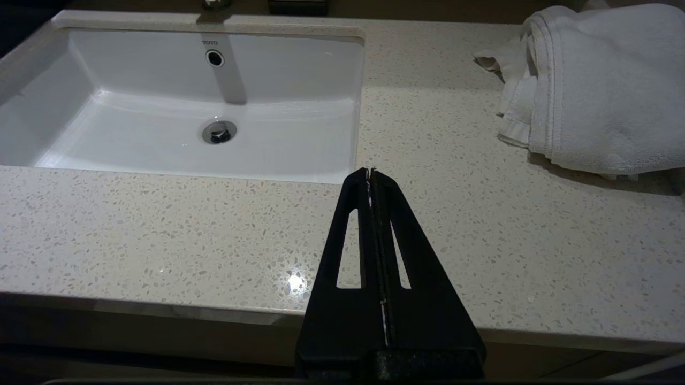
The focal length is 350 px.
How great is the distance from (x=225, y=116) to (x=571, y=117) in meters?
0.468

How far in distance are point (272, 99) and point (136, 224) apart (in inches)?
13.79

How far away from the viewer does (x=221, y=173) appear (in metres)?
0.467

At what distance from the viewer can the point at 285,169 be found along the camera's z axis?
18.17 inches

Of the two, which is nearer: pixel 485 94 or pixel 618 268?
pixel 618 268

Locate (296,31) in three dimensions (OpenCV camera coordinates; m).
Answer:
(-0.067, -0.227, 0.481)

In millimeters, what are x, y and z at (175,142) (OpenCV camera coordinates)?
(-250, -76, 508)

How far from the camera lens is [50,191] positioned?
0.936 feet

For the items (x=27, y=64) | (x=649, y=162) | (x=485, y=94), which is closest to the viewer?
(x=649, y=162)

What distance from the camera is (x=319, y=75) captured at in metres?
0.517

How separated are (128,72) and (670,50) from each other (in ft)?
2.209

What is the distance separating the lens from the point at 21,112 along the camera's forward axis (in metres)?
0.455

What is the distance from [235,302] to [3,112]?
1.515 ft

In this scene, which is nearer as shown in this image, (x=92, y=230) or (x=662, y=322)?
(x=662, y=322)

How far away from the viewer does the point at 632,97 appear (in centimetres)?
25.2

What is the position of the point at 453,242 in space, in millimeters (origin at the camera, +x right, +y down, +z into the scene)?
(77, 35, 244)

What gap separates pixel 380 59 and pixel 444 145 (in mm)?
167

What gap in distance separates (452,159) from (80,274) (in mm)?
290

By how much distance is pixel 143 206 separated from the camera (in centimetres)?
26.2

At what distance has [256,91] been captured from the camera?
0.546m

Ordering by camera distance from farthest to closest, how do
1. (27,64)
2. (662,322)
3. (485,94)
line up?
(27,64)
(485,94)
(662,322)

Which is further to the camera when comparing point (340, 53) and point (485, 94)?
point (340, 53)

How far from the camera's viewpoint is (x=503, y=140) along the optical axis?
0.311m
